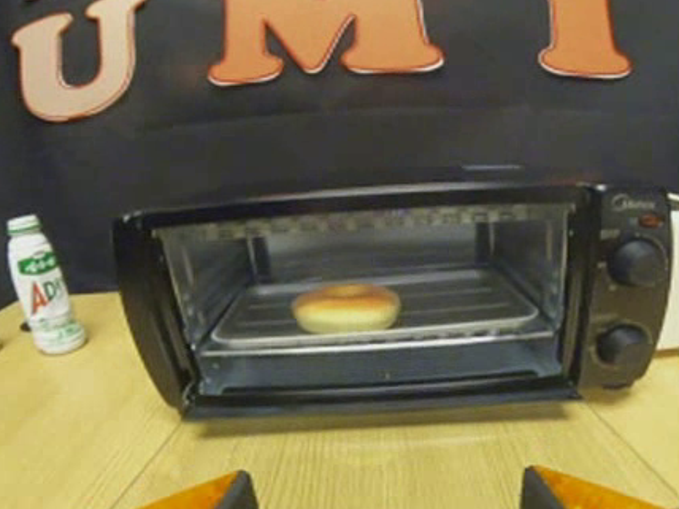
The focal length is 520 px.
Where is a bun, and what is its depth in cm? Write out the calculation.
Position in the image: (341, 306)
Edges: (292, 308), (398, 308)
Size in the image = 398 − 292 = 106 px
Real size ≈ 7.8 cm
Distance from the camera = focal length × real size / size in the image = 520 × 7.8 / 106 = 38.3 cm
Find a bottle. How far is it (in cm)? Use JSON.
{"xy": [30, 254], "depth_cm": 47.8}
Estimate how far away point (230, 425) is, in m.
0.381
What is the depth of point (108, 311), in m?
0.726
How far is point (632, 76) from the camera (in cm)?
72.2
